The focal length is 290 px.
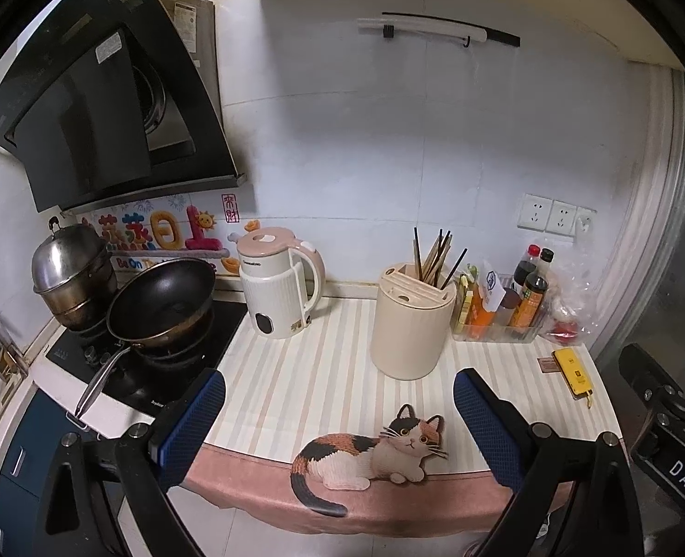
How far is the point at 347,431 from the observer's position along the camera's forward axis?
1.528ft

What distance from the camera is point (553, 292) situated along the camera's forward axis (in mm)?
575

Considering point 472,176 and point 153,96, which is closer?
point 153,96

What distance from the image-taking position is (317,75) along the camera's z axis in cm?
46.9

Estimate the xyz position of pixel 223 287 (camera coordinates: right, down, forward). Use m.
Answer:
(-0.362, 0.026, 0.806)

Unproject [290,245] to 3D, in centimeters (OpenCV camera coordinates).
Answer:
(-10.5, -6.6, 56.1)

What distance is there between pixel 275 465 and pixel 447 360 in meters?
0.43

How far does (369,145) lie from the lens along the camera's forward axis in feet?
1.81

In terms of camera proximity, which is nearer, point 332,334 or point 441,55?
point 441,55

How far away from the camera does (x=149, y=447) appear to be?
6.0 cm

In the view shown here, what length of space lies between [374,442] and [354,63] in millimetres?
724

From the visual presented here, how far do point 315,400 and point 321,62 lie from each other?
0.68 metres

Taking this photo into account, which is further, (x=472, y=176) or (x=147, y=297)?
(x=147, y=297)

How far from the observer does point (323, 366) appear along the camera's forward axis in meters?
0.59

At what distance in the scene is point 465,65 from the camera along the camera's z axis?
16.33 inches

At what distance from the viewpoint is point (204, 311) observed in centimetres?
55.8

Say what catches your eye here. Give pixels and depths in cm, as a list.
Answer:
- striped mat (317, 367): 59.0 cm
- round cream holder (412, 320): 46.0 cm

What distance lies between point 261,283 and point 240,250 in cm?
8.1
